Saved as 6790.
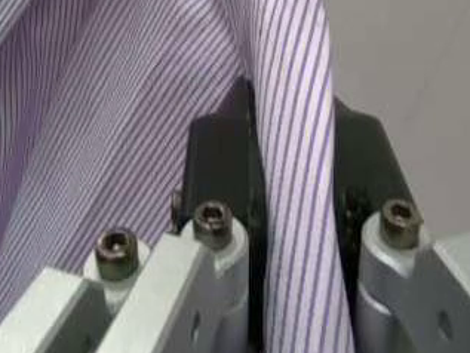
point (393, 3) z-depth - 75.6 cm
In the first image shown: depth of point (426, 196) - 71.0 cm
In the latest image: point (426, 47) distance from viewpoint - 71.3 cm
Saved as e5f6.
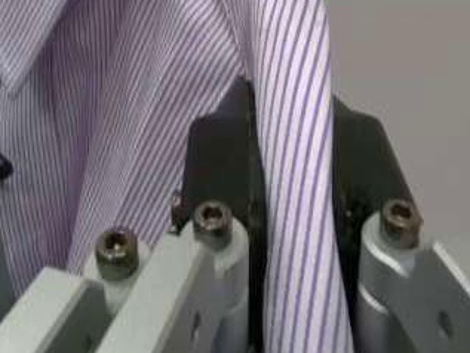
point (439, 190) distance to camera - 65.8 cm
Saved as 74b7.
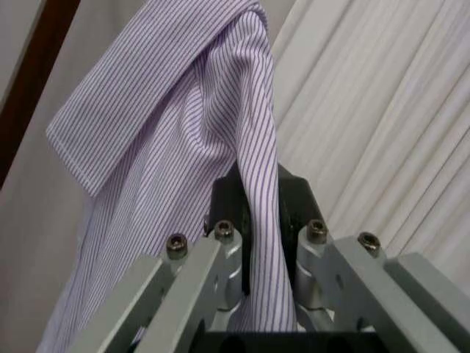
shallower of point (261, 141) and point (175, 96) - Point (261, 141)
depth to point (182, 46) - 15.7 cm
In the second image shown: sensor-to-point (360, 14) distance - 68.1 cm
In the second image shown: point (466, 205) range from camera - 64.1 cm
